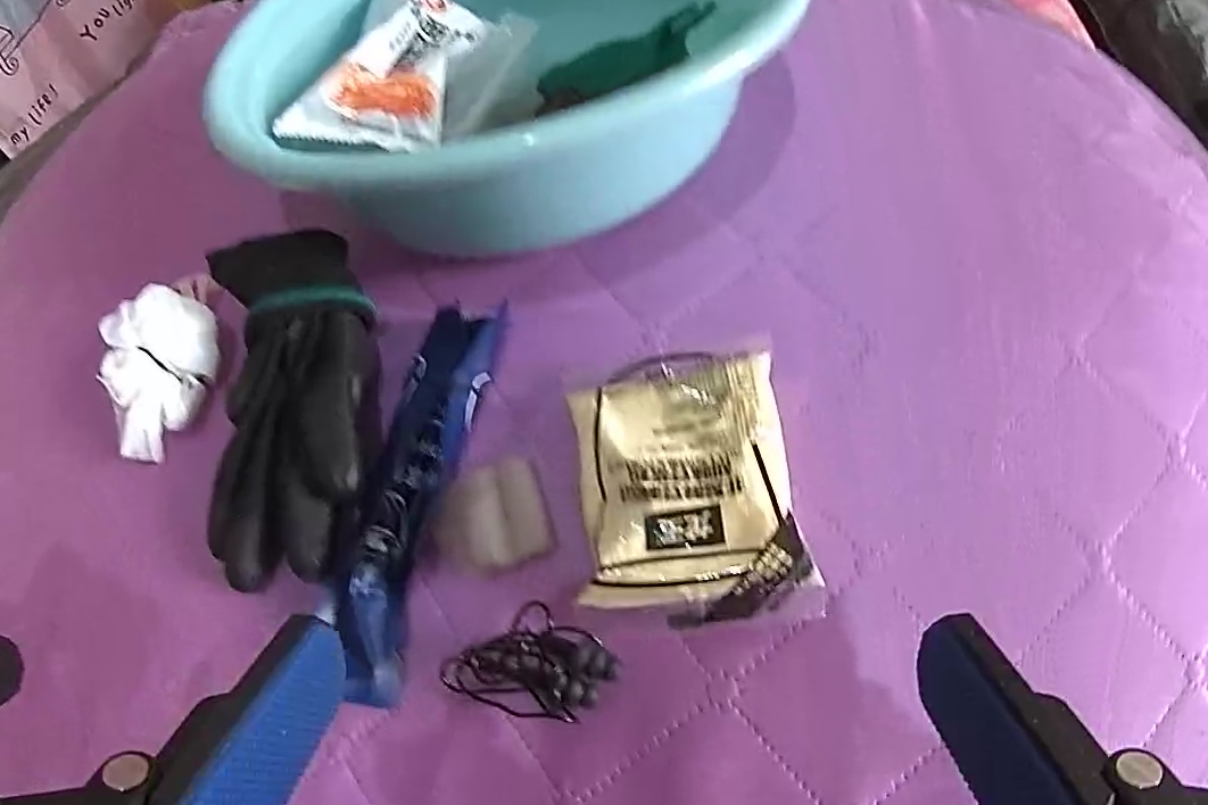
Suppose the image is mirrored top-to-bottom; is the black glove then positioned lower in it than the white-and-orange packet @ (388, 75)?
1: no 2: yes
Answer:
1
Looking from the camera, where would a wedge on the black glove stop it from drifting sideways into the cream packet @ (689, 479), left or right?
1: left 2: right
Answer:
2
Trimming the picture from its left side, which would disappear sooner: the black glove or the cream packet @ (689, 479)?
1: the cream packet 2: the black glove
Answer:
2
